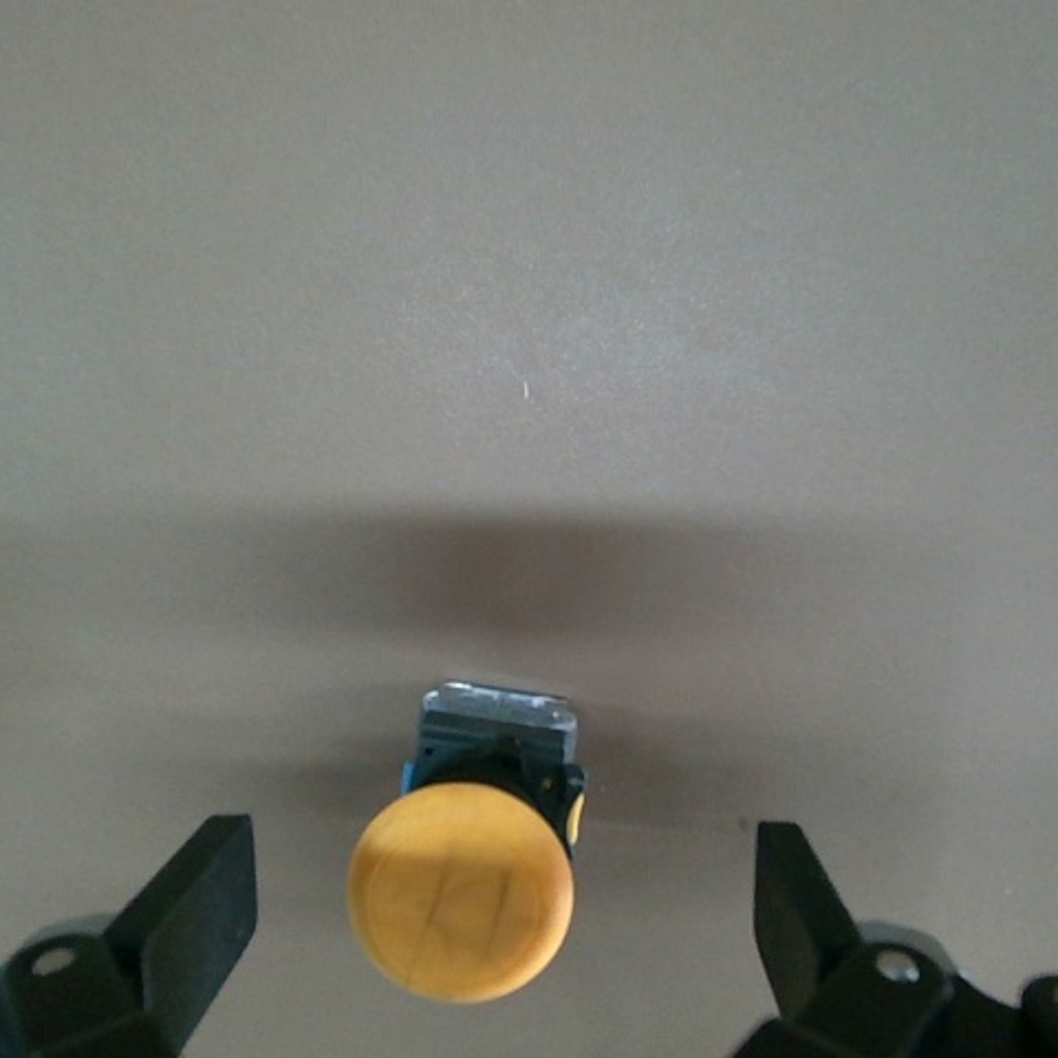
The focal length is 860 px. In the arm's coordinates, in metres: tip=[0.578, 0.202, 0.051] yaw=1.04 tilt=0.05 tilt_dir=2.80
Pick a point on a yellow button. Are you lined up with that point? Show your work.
Yellow button: at (461, 893)
Spot straight below the gripper: (513, 842)
Gap right in the picture ≈ -0.007 m
Gap up in the picture ≈ 0.000 m
Picture right, in the arm's axes = (cos(yaw), sin(yaw)) = (cos(1.04), sin(1.04)) = (0.506, 0.862)
Picture up, in the arm's axes = (-sin(yaw), cos(yaw)) = (-0.862, 0.506)
Move = gap right × picture right + gap up × picture up = -0.007 × (0.506, 0.862) + 0.000 × (-0.862, 0.506) = (-0.004, -0.006) m
Goal = tip + move = (0.578, 0.202) + (-0.004, -0.006) = (0.574, 0.196) m
Distance to move = √((-0.004)² + (-0.006)²) = 0.007 m
Lined up (within 0.02 m)? 0.007 < 0.02, so yes
